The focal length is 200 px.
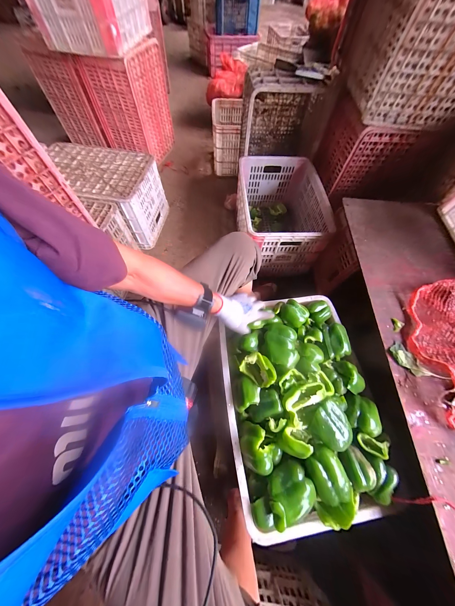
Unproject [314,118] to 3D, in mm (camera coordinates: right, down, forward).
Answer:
(433, -916, 979)

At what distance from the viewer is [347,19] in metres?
0.722

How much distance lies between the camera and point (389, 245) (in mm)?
640

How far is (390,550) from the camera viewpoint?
54.8 centimetres

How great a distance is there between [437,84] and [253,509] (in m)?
1.198

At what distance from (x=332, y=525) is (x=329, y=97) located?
1.447 meters

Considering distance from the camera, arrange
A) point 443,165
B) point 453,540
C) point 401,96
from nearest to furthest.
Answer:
point 453,540 → point 401,96 → point 443,165

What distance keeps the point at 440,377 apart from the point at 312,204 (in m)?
0.811

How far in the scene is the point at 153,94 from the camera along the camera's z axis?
1136 millimetres

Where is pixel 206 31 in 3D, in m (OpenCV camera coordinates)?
(-0.181, -2.324, 1.692)

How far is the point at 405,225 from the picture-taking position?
676 mm

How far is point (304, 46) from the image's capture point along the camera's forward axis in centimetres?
142.6

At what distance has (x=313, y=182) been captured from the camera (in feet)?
3.025

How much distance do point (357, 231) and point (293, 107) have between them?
789 millimetres

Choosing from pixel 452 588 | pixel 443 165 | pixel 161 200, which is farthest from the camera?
pixel 161 200

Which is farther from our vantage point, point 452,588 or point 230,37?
point 230,37

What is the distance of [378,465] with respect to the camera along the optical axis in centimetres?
42.0

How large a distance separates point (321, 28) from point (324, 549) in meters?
2.610

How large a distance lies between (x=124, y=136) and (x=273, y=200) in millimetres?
1009

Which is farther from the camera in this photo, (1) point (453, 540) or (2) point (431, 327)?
(2) point (431, 327)

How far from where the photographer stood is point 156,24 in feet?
4.547

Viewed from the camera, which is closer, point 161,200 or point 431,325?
point 431,325

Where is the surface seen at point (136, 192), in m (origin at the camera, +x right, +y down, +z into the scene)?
(-0.380, -0.461, 0.824)
